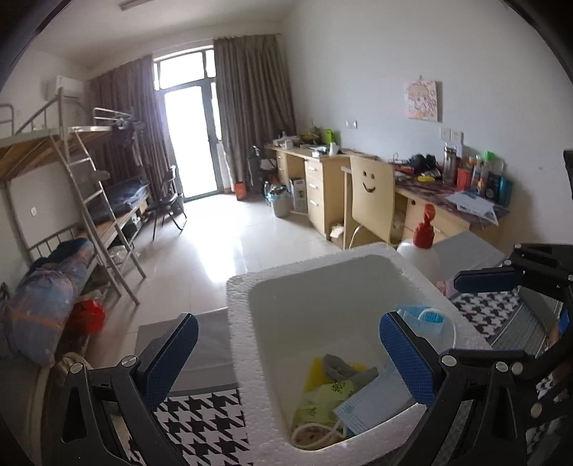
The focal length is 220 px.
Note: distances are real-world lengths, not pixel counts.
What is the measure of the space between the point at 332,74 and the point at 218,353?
2.708 metres

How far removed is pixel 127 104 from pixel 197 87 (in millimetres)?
1192

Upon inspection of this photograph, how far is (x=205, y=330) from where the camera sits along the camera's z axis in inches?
13.62

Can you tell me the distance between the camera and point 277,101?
118.25 inches

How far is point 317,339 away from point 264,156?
3.224 meters

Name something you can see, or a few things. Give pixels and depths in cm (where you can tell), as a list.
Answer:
- flat blue face mask (369,402)
- smiley-face chair (372,201): 113.4 cm
- yellow-green packet (322,398): 16.1 cm
- grey cloth (340,366): 22.5 cm
- houndstooth cloth (201,423): 20.5 cm
- white foam box (238,323): 15.7 cm

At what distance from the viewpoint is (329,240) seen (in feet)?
6.689

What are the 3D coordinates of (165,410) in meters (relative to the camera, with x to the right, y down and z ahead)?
(-0.173, 0.226, 0.214)

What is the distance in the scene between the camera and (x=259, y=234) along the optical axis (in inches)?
88.99

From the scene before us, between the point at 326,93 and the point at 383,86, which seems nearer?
the point at 383,86

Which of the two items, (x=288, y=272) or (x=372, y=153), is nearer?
(x=288, y=272)

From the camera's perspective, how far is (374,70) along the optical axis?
1.316 m

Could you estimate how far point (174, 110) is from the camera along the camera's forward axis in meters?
2.668

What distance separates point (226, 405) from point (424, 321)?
0.257 metres

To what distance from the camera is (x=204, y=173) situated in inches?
132.40

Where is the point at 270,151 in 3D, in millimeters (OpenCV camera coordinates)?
(-257, -1449, 3040)

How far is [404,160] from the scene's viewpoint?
1.462 metres

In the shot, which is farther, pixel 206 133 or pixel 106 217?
pixel 206 133
